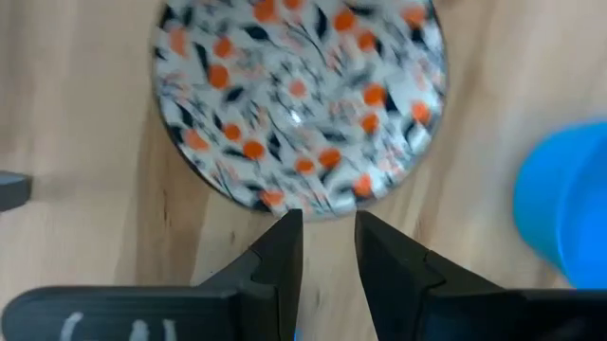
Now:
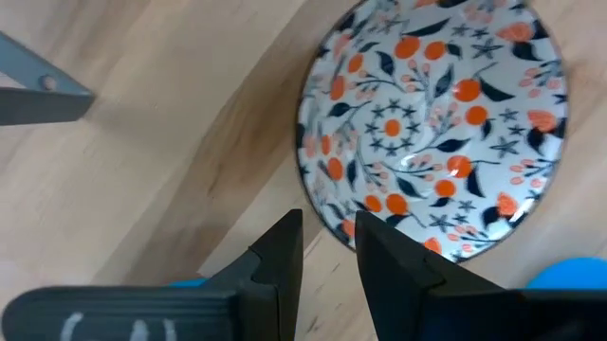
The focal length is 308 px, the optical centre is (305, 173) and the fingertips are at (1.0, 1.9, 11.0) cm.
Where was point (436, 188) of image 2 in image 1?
[362, 125]
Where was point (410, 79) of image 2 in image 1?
[288, 35]
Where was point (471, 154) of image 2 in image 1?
[379, 78]
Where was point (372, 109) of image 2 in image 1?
[268, 79]
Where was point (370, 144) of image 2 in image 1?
[283, 113]
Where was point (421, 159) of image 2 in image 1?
[337, 104]
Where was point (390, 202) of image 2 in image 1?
[322, 157]
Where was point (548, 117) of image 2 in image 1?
[416, 9]
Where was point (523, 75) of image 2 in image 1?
out of view
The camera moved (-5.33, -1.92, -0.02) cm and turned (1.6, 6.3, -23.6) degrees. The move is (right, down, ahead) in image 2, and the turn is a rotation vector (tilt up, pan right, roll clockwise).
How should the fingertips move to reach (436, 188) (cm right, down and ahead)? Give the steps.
In image 1: (362, 125)
Lens distortion: small
Without the rotation = (362, 125) rotated by (-1.6, -6.3, 23.6) degrees = (341, 154)
Parallax in x = 341 - 436 = -95 px
Pixels from centre = 341 - 305 = 36 px
Depth = (focal length * move right - pixels from centre * move ahead) / parallax = (308 * (-5.33) - 36 * (-0.02)) / (-95) = (-1641.64 - (-0.72)) / (-95) = -1640.92 / (-95) = 17.3 cm
Right of the camera = (x - centre x) * depth / focal length = (436 - 305) * 17.3 / 308 = 7.4 cm
Down from the camera = (y - centre y) * depth / focal length = (188 - 173) * 17.3 / 308 = 0.8 cm
Offset = (right, down, depth) - fingertips = (7.4, 0.8, 17.3) - (1.0, 1.9, 11.0) = (6.4, -1.1, 6.3) cm
If I closed now, would that point be between the fingertips? no
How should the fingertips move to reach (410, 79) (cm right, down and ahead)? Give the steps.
In image 1: (288, 35)
Lens distortion: small
Without the rotation = (288, 35) rotated by (-1.6, -6.3, 23.6) degrees = (310, 43)
Parallax in x = 310 - 410 = -100 px
Pixels from centre = 310 - 305 = 5 px
Depth = (focal length * move right - pixels from centre * move ahead) / parallax = (308 * (-5.33) - 5 * (-0.02)) / (-100) = (-1641.64 - (-0.1)) / (-100) = -1641.54 / (-100) = 16.4 cm
Right of the camera = (x - centre x) * depth / focal length = (410 - 305) * 16.4 / 308 = 5.6 cm
Down from the camera = (y - centre y) * depth / focal length = (79 - 173) * 16.4 / 308 = -5.0 cm
Offset = (right, down, depth) - fingertips = (5.6, -5.0, 16.4) - (1.0, 1.9, 11.0) = (4.6, -6.9, 5.4) cm
If I closed now, would that point be between the fingertips? no
